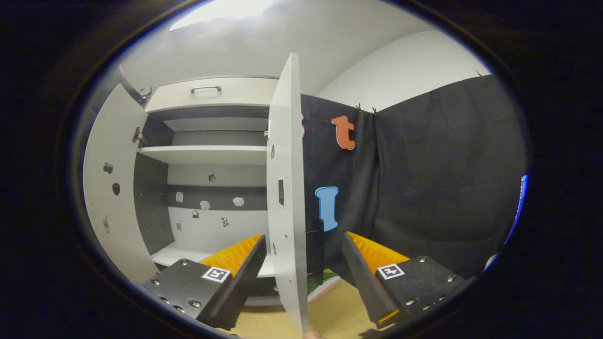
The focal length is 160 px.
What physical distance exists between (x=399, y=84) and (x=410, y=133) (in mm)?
508

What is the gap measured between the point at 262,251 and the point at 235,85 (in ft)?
1.786

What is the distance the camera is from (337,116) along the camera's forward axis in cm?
93.3

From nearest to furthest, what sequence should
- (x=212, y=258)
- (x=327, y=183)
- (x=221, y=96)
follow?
(x=212, y=258) → (x=221, y=96) → (x=327, y=183)

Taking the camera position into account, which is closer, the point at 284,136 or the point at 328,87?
the point at 284,136

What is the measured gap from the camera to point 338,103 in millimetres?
967

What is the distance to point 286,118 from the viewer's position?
196mm

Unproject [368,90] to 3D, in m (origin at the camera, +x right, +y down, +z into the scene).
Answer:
(0.592, -0.834, 1.062)

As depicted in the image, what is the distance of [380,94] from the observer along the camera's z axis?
0.955 m

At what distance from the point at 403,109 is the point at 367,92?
0.473 m

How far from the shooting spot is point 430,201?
22.45 inches

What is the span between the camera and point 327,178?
854mm

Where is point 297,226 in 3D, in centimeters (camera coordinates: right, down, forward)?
(-0.5, 6.7, 15.7)

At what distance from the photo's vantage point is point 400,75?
2.445 ft

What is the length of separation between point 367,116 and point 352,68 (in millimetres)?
811

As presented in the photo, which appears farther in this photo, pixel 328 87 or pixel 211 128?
pixel 328 87

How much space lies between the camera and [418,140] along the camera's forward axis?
662 millimetres

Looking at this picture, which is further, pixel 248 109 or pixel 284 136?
pixel 248 109

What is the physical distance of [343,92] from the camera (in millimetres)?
1351

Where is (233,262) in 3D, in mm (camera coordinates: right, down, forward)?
(-51, 76, 87)

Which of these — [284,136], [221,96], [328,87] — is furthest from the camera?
[328,87]

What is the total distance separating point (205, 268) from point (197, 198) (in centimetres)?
63.1

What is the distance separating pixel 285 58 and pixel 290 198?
1649mm
